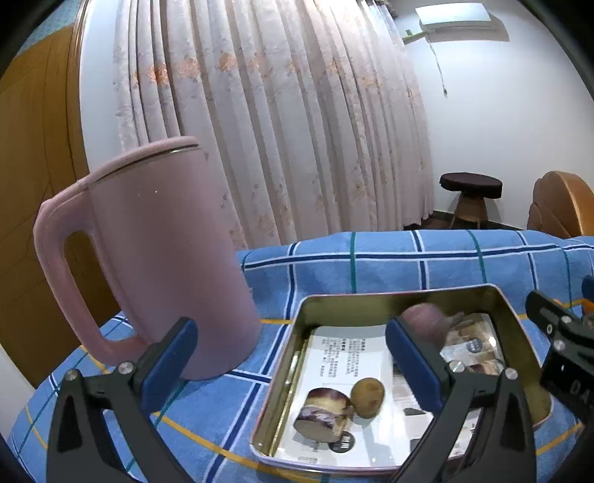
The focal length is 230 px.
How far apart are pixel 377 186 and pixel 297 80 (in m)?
0.83

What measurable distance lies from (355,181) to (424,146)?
50.67 inches

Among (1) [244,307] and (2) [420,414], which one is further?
(1) [244,307]

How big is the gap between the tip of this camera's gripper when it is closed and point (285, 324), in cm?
12.9

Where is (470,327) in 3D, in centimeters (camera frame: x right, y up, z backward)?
(18.0, -7.4, -16.6)

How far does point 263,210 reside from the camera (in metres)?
0.89

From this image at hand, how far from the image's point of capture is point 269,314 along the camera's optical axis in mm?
272

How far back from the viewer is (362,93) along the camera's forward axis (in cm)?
113.6

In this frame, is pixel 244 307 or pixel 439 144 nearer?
pixel 244 307

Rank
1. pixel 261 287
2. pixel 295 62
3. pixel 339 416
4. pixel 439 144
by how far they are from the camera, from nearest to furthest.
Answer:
pixel 339 416, pixel 261 287, pixel 295 62, pixel 439 144

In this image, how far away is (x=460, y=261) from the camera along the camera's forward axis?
0.20 meters

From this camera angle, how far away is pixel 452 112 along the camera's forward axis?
1.48m

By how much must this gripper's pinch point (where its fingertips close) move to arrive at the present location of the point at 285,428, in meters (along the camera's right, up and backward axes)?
(-0.004, -0.097, -0.004)

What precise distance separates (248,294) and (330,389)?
0.476 ft

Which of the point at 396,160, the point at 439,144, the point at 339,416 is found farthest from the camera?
the point at 439,144

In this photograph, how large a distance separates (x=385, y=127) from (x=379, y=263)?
1540 mm

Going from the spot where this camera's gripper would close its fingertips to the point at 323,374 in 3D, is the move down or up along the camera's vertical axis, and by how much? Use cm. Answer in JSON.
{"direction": "down", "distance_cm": 6.9}

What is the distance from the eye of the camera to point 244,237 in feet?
2.97

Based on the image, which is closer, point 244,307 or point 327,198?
point 244,307

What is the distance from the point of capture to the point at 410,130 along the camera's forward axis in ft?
5.03

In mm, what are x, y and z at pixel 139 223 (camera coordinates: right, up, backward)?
(-108, 22, -136)

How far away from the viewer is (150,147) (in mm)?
123

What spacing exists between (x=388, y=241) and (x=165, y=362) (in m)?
0.25

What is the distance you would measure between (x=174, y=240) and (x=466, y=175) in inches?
88.14

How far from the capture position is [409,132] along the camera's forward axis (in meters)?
1.52

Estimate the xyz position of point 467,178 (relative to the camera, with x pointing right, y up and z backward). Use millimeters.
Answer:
(1501, 637, -1410)

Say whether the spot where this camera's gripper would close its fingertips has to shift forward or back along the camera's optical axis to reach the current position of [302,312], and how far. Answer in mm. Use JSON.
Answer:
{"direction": "forward", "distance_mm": 72}
